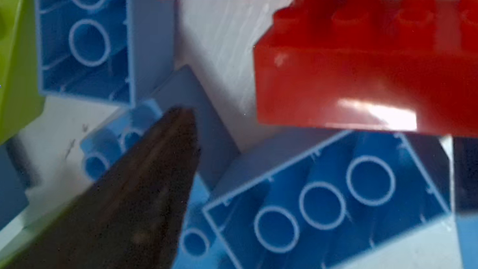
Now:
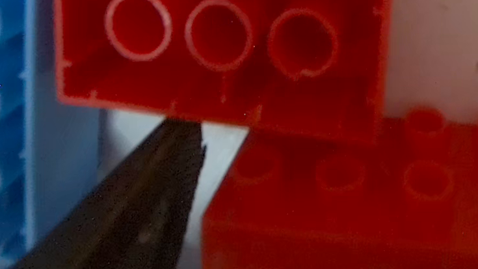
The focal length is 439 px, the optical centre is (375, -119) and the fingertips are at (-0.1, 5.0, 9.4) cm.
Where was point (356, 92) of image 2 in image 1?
out of view
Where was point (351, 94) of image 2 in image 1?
out of view
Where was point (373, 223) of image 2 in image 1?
[377, 44]
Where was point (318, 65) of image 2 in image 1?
out of view
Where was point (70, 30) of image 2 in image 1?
out of view
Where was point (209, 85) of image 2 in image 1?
out of view
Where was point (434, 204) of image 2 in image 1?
[418, 28]
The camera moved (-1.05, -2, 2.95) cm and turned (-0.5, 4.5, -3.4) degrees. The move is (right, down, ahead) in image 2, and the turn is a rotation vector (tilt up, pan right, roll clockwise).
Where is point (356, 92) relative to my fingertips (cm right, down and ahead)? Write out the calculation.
Match in image 1: out of view, so can't triangulate
Depth by eye ≈ 8.6 cm
Right of the camera ≈ -0.4 cm
Down from the camera ≈ 3.9 cm
Offset = (right, down, depth) − fingertips = (-0.4, 3.9, 8.6) − (-0.1, 5.0, 9.4) = (-0.3, -1.1, -0.8) cm
Between the fingers? maybe
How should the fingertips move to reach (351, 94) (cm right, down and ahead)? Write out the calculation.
Match in image 1: out of view, so can't triangulate
Depth by eye ≈ 8.5 cm
Right of the camera ≈ -0.5 cm
Down from the camera ≈ 3.9 cm
Offset = (right, down, depth) − fingertips = (-0.5, 3.9, 8.5) − (-0.1, 5.0, 9.4) = (-0.4, -1.1, -0.9) cm
Between the fingers? maybe
